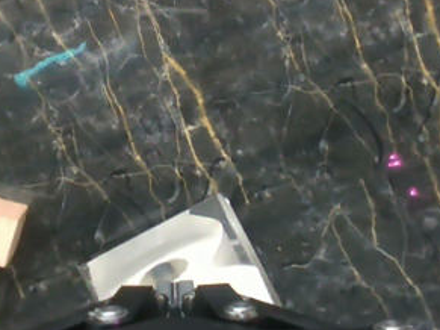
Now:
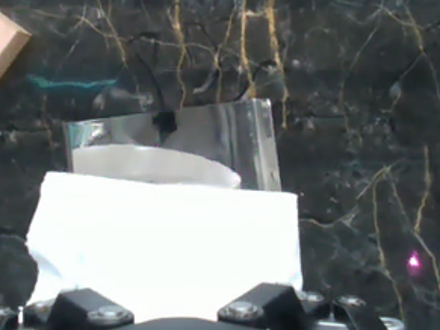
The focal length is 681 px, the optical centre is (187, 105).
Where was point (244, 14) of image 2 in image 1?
[186, 130]
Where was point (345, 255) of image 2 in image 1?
[328, 281]
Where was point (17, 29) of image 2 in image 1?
[17, 211]
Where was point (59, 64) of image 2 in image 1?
[58, 219]
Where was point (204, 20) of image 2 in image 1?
[157, 145]
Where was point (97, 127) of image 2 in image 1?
[104, 257]
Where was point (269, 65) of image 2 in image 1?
[220, 161]
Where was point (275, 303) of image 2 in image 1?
on the gripper
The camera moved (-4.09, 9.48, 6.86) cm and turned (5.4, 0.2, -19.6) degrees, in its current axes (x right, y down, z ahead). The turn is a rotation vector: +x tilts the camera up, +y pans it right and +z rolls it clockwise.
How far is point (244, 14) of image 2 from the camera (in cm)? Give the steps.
In image 1: (186, 130)
Lens distortion: small
Without the rotation = (186, 130) rotated by (-5.4, -0.2, 19.6) degrees = (164, 191)
Shift in y = 191 - 14 = 177 px
Pixels from centre = 191 - 105 = 86 px
Depth = (focal length · move down - pixels from centre · move ahead) / shift = (681 · 9.48 - 86 · 6.86) / 177 = (6455.88 - 589.96) / 177 = 5865.92 / 177 = 33.1 cm
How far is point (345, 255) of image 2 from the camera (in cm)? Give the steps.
In image 1: (328, 281)
Lens distortion: small
Without the rotation = (328, 281) rotated by (-5.4, -0.2, 19.6) degrees = (250, 389)
Shift in y = 389 - 255 = 134 px
Pixels from centre = 389 - 105 = 284 px
Depth = (focal length · move down - pixels from centre · move ahead) / shift = (681 · 9.48 - 284 · 6.86) / 134 = (6455.88 - 1948.24) / 134 = 4507.64 / 134 = 33.6 cm
